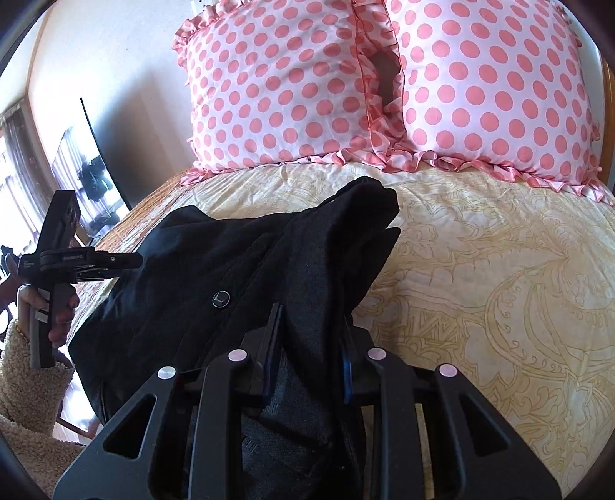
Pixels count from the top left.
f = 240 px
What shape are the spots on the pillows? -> Round dots
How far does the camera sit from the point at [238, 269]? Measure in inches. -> 7.8
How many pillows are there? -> Two
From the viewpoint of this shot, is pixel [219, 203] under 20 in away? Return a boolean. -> true
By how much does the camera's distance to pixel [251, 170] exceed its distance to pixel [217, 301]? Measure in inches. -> 10.6
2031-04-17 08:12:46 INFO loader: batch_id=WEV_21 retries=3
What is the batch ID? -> The batch ID is WEV_21.
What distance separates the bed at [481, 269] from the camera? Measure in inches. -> 6.2
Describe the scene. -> A gripper's black jaws are at a dark piece of clothing on a bed with a patterned, cream-coloured cover. Two pink polka-dot pillows with ruffled edges rest at the back of the bed. On the left, a hand holds another black gripper-like device near the cloth.
